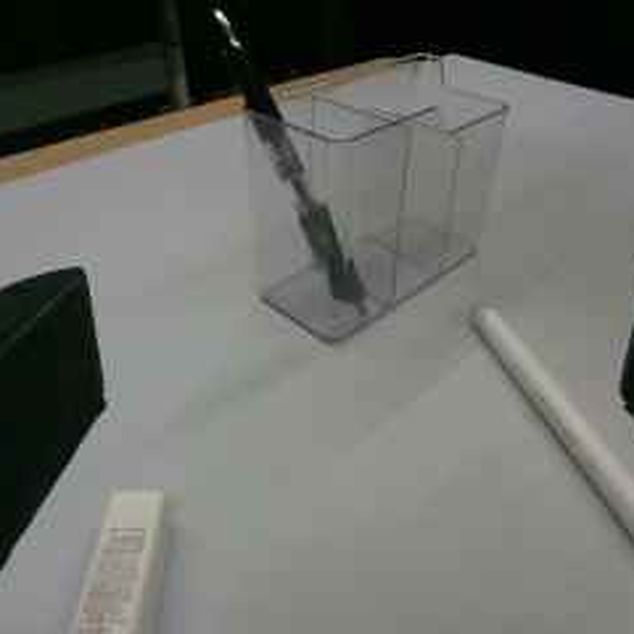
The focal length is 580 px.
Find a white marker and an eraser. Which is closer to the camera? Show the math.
White marker: at (585, 445), depth ≈ 21.8 cm
Eraser: at (122, 561), depth ≈ 17.2 cm
Compare the depths: 17.2 < 21.8
Closer to the camera: eraser
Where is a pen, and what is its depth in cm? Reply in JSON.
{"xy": [291, 170], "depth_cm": 23.9}
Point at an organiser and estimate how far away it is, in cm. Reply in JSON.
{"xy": [384, 199], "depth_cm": 24.8}
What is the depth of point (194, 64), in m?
2.156
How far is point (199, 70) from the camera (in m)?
2.217
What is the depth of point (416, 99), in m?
0.320
